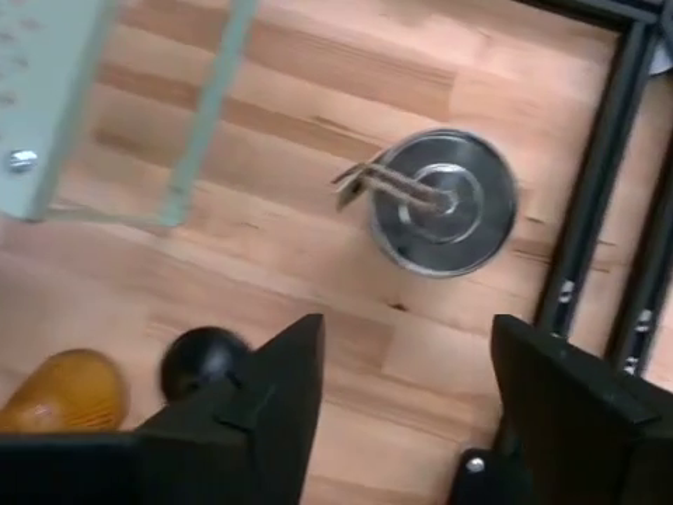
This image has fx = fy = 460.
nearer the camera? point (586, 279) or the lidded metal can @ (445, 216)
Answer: the lidded metal can @ (445, 216)
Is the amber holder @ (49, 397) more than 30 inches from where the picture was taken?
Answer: no
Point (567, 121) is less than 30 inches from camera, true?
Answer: yes
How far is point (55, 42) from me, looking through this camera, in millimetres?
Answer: 191 millimetres
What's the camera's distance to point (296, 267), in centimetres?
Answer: 33.1 centimetres
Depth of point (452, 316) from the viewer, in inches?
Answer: 12.9 inches
